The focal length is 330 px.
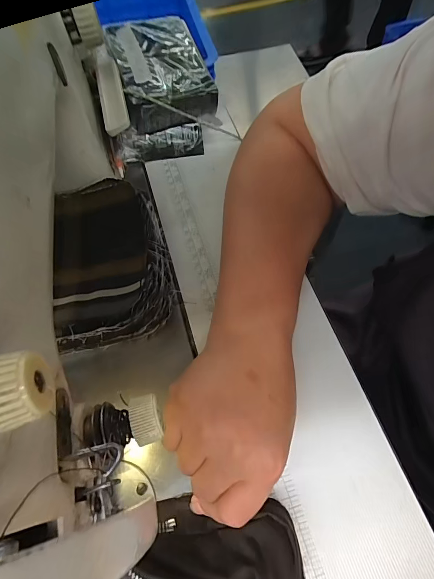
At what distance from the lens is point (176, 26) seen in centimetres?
37.0

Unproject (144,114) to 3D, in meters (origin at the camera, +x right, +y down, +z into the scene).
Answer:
(-0.073, -0.175, 0.332)

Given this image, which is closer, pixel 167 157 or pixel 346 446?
pixel 346 446

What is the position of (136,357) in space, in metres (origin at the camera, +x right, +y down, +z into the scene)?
(-0.070, 0.058, 0.285)

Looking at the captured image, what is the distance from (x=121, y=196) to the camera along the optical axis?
269 mm

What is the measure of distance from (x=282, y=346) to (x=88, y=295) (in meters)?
0.144

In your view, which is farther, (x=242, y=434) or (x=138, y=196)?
(x=138, y=196)

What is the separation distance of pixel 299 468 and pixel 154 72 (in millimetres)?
389

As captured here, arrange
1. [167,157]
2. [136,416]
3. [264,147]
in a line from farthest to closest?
1. [167,157]
2. [264,147]
3. [136,416]

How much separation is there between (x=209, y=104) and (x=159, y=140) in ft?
0.216

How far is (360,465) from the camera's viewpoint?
0.241 metres

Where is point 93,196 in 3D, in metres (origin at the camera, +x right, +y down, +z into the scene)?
(-0.105, -0.079, 0.281)

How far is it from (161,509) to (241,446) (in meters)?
0.100

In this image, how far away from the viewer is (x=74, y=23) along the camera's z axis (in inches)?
10.65

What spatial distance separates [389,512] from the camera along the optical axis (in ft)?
0.745

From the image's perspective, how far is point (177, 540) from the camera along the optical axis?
21.2cm

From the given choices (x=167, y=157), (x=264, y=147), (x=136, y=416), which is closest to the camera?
(x=136, y=416)

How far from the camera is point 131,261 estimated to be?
255mm

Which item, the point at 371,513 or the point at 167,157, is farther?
the point at 167,157

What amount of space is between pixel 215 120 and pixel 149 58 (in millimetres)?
97

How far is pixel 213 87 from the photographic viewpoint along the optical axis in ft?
1.113

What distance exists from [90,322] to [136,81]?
26.0cm

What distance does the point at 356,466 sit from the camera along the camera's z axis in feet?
0.789
